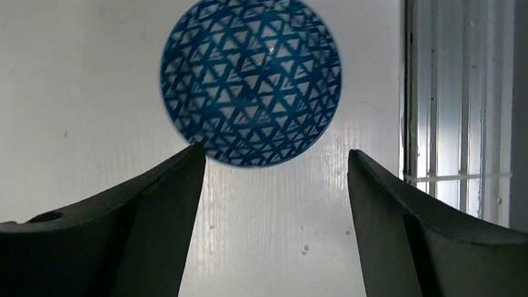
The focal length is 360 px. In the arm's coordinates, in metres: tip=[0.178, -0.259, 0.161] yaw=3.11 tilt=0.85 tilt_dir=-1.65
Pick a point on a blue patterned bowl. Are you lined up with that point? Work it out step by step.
Blue patterned bowl: pixel (251, 73)
Going straight down, the gripper lands at: (273, 133)
Gap right in the image ≈ -0.017 m
Gap up in the image ≈ 0.044 m
Image right, in the arm's axes = (cos(yaw), sin(yaw)) = (cos(3.11), sin(3.11)) = (-1.000, 0.032)
Image up, in the arm's axes = (-sin(yaw), cos(yaw)) = (-0.032, -1.000)
Move = gap right × image right + gap up × image up = -0.017 × (-1.000, 0.032) + 0.044 × (-0.032, -1.000) = (0.016, -0.045) m
Target = tip + move = (0.178, -0.259) + (0.016, -0.045) = (0.194, -0.304) m
Distance to move = √(0.016² + (-0.045)²) = 0.048 m
Lined up (within 0.02 m)? 0.048 ≥ 0.02, so no
